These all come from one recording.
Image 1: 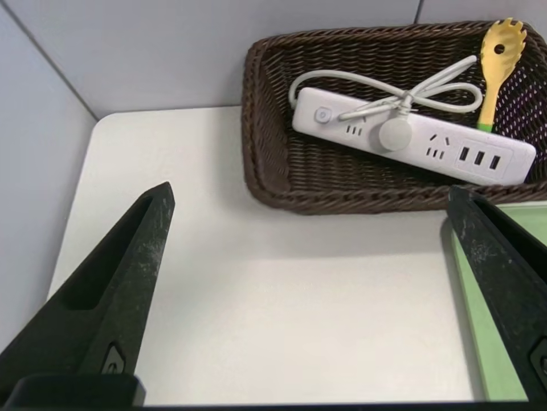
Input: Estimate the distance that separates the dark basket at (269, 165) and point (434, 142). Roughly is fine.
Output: 16 cm.
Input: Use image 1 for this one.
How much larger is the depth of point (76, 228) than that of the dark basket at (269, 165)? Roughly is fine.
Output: 8 cm.
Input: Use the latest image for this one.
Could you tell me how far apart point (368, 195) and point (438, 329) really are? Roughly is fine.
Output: 15 cm.
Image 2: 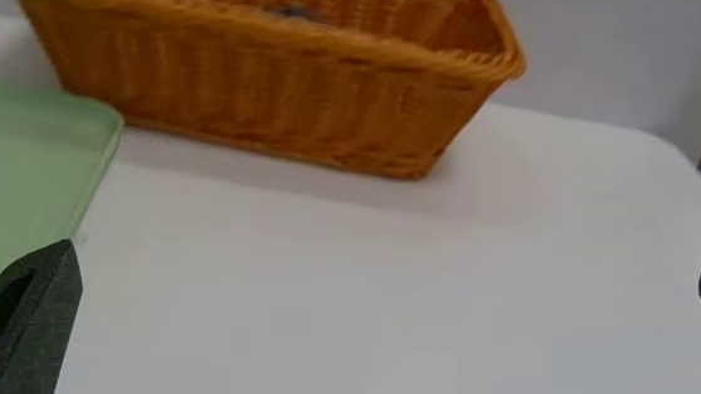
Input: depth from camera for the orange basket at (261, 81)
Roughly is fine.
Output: 45 cm.
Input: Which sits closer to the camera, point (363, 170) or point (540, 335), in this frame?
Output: Point (540, 335).
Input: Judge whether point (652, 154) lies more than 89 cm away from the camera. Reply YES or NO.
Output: NO.
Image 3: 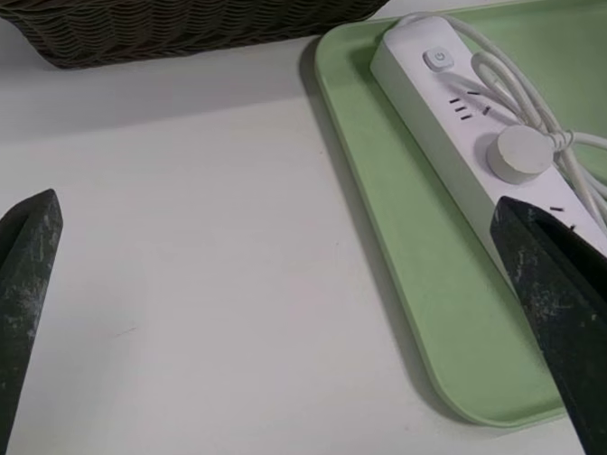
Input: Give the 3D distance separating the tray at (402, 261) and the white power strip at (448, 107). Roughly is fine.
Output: 10 cm.
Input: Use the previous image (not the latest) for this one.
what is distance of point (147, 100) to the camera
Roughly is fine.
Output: 47 cm.
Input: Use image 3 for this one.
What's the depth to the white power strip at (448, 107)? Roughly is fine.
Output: 36 cm.
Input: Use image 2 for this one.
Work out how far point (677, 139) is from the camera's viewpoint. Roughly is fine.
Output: 67 cm.
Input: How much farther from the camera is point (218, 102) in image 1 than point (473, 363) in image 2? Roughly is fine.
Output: 14 cm.
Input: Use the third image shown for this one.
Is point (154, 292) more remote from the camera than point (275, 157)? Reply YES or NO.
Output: NO.
